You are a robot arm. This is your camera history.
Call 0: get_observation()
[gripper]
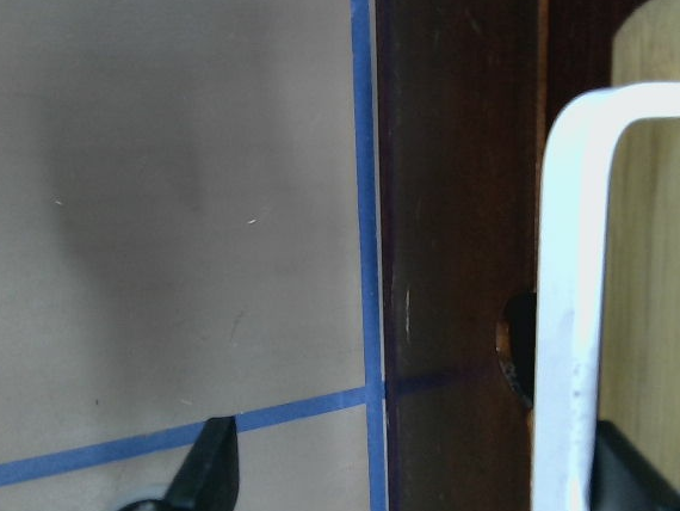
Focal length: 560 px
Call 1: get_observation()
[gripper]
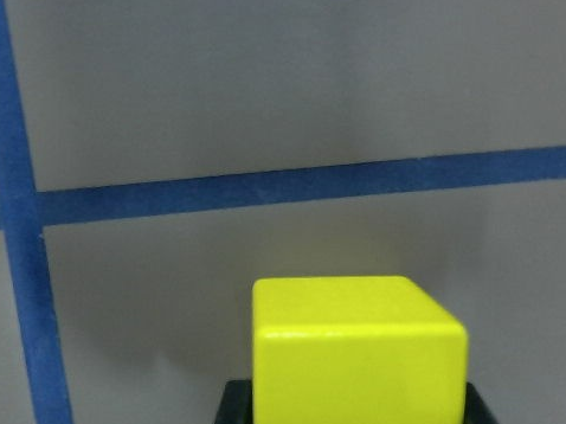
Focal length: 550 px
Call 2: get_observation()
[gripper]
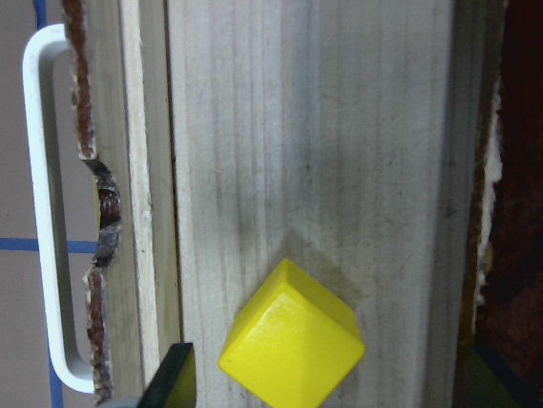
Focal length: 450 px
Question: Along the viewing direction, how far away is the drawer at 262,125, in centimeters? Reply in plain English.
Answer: 22.8 centimeters.

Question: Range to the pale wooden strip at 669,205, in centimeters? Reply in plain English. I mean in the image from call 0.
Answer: 12.8 centimeters, roughly.

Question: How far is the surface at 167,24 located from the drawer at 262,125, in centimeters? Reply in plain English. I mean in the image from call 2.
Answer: My estimate is 6.7 centimeters.

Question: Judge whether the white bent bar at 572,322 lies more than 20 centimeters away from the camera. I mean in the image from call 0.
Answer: Nope

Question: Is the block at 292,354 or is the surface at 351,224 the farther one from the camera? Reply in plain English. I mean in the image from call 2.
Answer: The farther one is the surface at 351,224.

